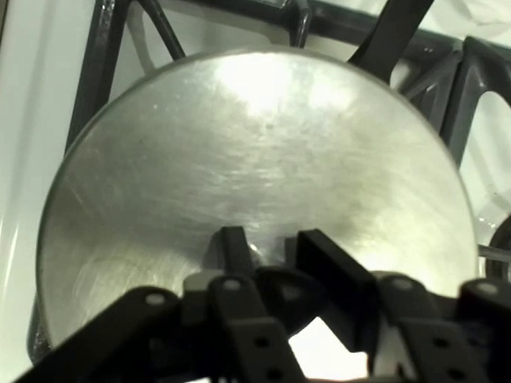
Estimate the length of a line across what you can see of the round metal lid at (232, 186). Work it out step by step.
Physical span ≈ 13.5 cm
Endpoints: (45, 210), (452, 160)
Span in pixels = √((452 − 45)² + (210 − 160)²) = 410 px
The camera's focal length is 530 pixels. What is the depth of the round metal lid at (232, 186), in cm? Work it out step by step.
Depth = focal length × physical span ÷ span in pixels = 530 × 13.5 ÷ 410 = 17.5 cm
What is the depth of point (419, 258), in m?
0.18
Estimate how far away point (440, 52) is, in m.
0.33
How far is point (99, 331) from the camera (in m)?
0.11
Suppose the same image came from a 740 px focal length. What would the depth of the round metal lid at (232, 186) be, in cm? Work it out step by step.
Depth = focal length × physical span ÷ span in pixels = 740 × 13.5 ÷ 410 = 24.4 cm
